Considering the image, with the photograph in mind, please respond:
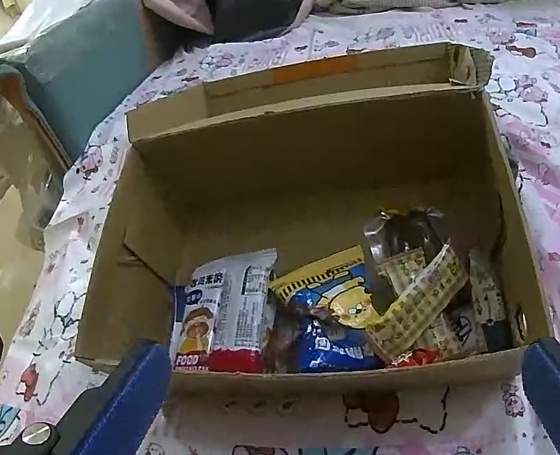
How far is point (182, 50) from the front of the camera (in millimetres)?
1004

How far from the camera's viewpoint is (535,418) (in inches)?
8.68

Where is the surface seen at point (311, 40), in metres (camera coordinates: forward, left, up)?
(0.833, -0.056, 0.386)

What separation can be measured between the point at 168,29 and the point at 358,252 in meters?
0.950

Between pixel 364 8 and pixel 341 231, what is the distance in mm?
753

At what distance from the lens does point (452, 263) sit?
10.69 inches

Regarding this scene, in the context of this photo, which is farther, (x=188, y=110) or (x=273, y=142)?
(x=188, y=110)

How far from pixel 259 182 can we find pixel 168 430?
0.219 meters

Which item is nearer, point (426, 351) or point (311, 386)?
point (311, 386)

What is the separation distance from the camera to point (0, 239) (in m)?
1.614

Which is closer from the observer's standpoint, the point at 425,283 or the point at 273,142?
the point at 425,283

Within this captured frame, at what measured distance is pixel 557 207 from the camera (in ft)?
1.046

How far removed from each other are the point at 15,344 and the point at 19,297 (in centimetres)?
103.8

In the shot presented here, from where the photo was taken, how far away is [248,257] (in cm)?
32.7

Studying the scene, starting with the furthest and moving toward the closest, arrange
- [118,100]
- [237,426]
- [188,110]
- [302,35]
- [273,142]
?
[302,35], [118,100], [188,110], [273,142], [237,426]

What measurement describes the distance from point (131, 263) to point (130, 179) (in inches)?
2.64

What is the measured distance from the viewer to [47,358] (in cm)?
37.6

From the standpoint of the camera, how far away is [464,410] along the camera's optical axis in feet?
0.808

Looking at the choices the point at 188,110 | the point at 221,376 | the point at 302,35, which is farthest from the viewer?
the point at 302,35

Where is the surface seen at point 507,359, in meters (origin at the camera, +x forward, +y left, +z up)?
(0.189, -0.114, -0.069)

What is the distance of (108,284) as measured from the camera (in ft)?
0.967

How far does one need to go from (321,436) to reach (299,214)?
0.190 metres

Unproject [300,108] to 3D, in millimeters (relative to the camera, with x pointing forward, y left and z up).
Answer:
(300, -13, 85)
